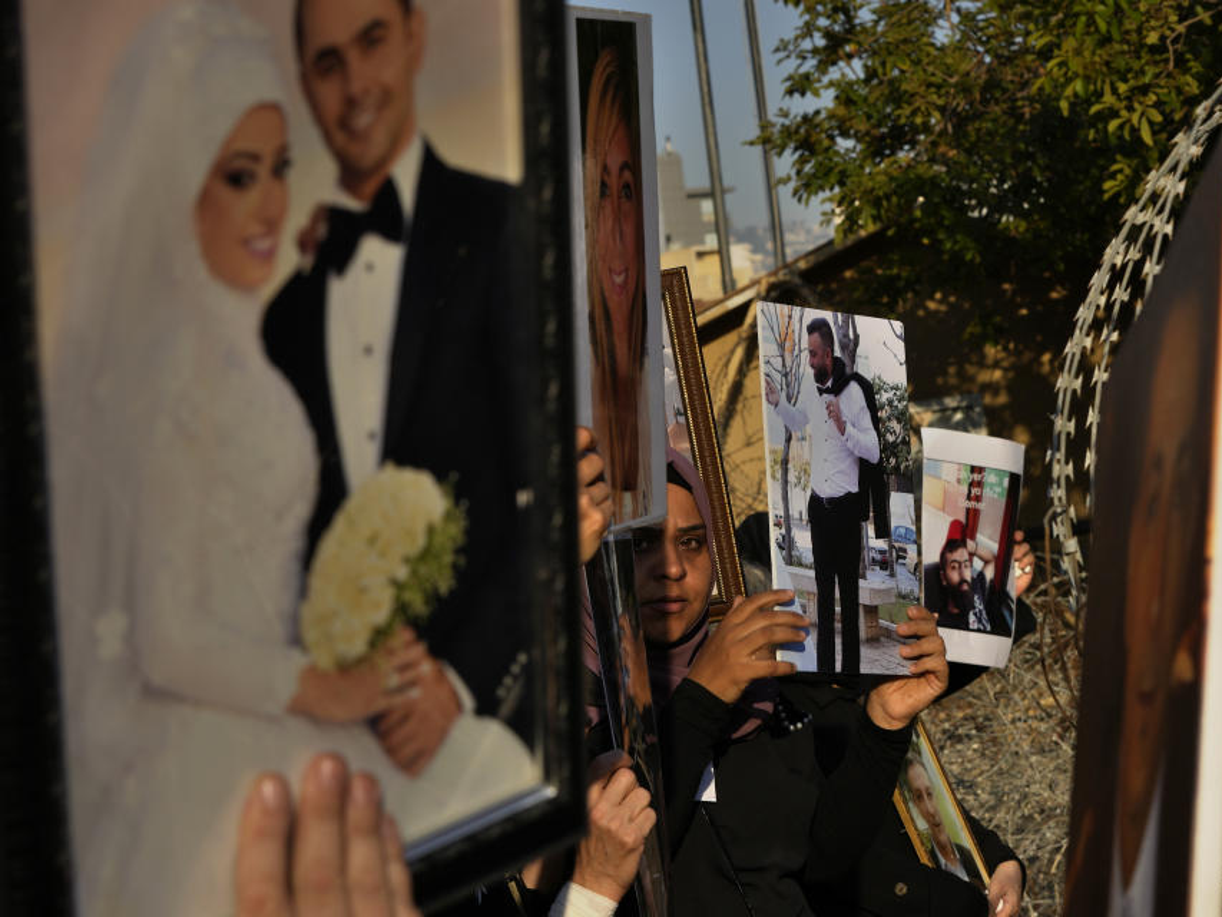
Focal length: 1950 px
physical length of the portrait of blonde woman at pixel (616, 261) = 1.4 feet
